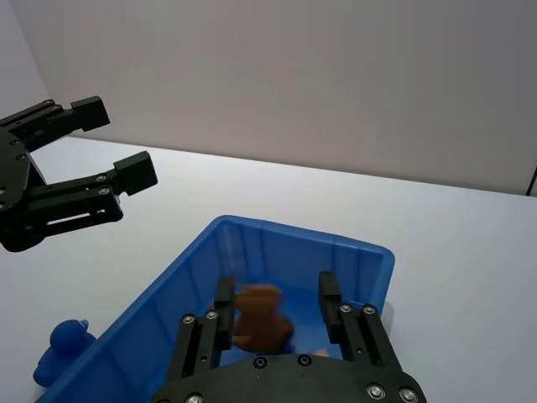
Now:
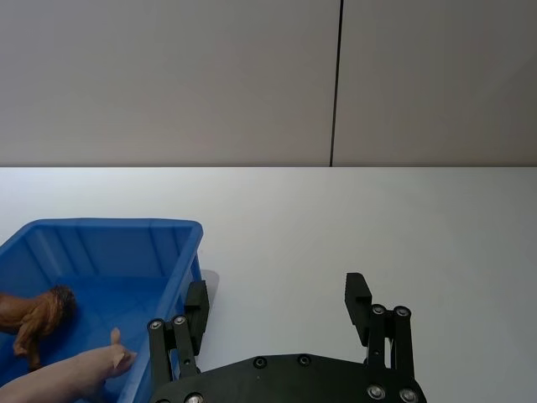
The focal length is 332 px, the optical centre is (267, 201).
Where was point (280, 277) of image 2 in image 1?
[470, 330]
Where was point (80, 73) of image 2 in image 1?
[264, 70]
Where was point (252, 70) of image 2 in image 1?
[452, 75]
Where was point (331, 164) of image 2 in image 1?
[528, 193]
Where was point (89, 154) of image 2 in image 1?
[255, 147]
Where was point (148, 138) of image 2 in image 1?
[315, 139]
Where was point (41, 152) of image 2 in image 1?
[214, 140]
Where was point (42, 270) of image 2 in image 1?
[221, 262]
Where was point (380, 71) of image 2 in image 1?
out of view
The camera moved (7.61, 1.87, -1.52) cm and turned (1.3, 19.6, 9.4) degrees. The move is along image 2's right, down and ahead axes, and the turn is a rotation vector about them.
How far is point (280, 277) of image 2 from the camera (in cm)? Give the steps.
In image 1: (470, 330)
Lens distortion: small
With the camera's turn undone = (470, 330) rotated by (-1.3, -19.6, -9.4) degrees = (354, 299)
Parallax in x = 354 - 280 = 74 px
Pixels from centre = 354 - 267 = 87 px
Depth = (focal length * move right - pixels from centre * move ahead) / parallax = (332 * 7.61 - 87 * (-1.52)) / 74 = (2526.52 - (-132.24)) / 74 = 2658.76 / 74 = 35.9 cm
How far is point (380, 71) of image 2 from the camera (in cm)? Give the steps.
In image 1: out of view, so can't triangulate
Depth ≈ 47.0 cm
